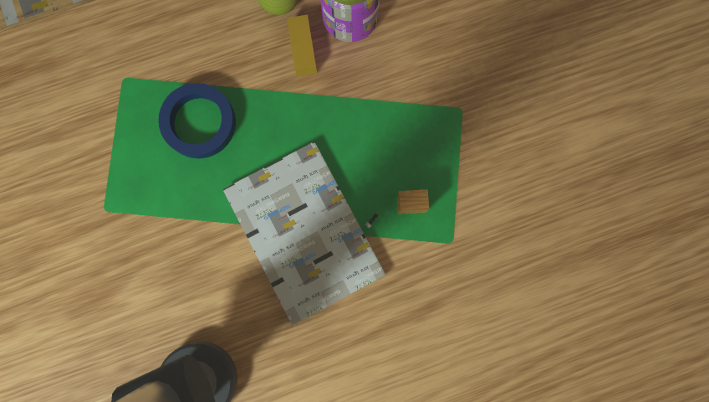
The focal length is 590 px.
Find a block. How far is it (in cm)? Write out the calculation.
Position in the image: (302, 45)
Opposite edges: (297, 16), (306, 74)
Apparent size = sqrt((306 - 297)^2 + (74 - 16)^2) = 59 px
Actual size ≈ 8.8 cm
Depth = focal length * actual size / apparent size = 590 * 8.8 / 59 = 88.0 cm
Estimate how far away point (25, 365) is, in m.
0.850
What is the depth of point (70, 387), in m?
0.847
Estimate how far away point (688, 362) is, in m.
0.851
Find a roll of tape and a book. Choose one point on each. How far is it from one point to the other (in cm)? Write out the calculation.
Roll of tape: pixel (182, 99), depth ≈ 87.8 cm
Book: pixel (303, 233), depth ≈ 85.6 cm
Gap in the image plane ≈ 26.7 cm
Depth gap = 87.8 - 85.6 = 2.2 cm
Total distance = sqrt(gap in the image plane^2 + depth gap^2) = sqrt(26.7^2 + 2.2^2) = 26.8 cm
